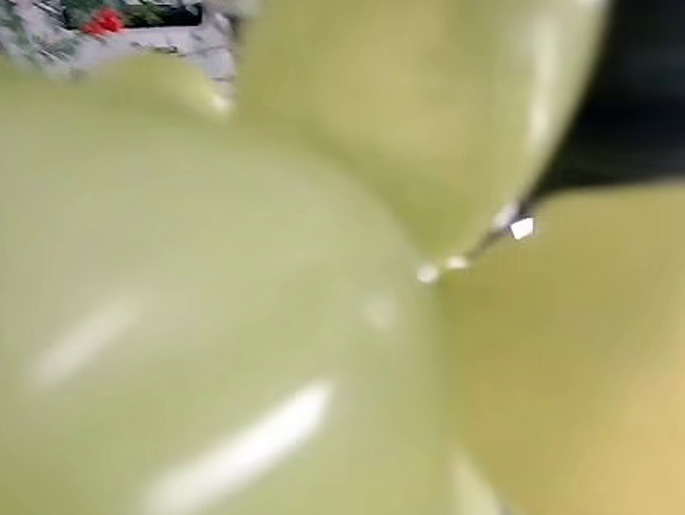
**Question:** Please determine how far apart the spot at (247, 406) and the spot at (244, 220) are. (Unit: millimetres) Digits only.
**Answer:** 27

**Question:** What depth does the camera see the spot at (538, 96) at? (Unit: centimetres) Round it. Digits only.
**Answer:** 7

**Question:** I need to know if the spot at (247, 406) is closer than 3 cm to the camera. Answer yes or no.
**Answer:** no

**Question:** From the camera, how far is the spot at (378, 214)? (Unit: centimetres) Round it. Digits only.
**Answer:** 6

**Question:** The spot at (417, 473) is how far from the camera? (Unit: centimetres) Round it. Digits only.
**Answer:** 6

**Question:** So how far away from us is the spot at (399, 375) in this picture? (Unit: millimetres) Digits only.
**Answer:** 66

